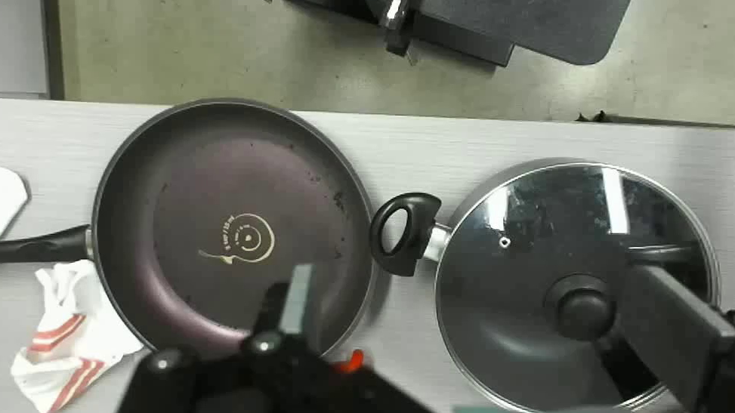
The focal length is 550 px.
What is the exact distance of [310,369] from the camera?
0.340 ft

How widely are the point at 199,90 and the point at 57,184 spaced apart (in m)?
0.90

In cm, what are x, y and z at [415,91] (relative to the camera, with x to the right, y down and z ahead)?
(12.5, -30.1, 146.6)

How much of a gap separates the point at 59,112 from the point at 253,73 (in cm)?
87.9

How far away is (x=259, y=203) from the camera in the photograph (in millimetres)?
628

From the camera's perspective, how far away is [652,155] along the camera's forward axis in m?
0.57

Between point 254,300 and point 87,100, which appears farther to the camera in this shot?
point 87,100

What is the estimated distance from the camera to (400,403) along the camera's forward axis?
0.09m

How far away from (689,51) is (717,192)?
98.7 centimetres

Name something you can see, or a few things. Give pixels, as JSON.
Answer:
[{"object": "cup", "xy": [353, 360]}]

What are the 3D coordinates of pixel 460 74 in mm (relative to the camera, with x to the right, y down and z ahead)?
(240, -342, 1446)

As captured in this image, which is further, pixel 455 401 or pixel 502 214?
pixel 455 401

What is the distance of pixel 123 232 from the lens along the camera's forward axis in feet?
1.99

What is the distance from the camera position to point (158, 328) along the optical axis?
2.034 ft

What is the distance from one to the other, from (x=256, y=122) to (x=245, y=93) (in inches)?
37.43

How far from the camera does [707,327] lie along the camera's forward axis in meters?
0.13

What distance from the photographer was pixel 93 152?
0.65 m

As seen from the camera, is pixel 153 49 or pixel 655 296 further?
pixel 153 49
